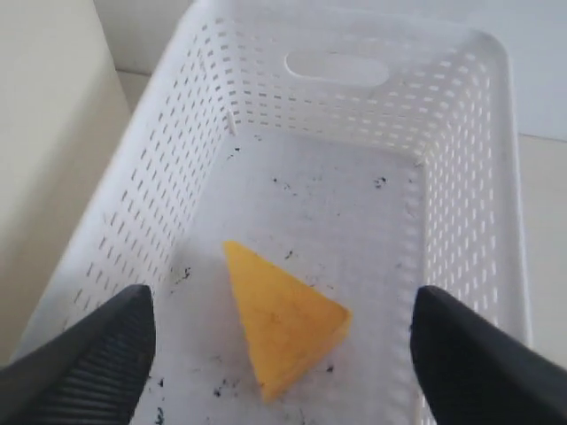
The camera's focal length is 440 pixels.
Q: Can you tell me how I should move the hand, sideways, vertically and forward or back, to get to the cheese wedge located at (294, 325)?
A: right: 0.4 centimeters, down: 4.1 centimeters, forward: 5.1 centimeters
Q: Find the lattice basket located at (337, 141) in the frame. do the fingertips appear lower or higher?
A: lower
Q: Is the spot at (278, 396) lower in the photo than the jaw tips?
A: yes
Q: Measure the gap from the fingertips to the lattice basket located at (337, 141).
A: approx. 16.6 centimeters
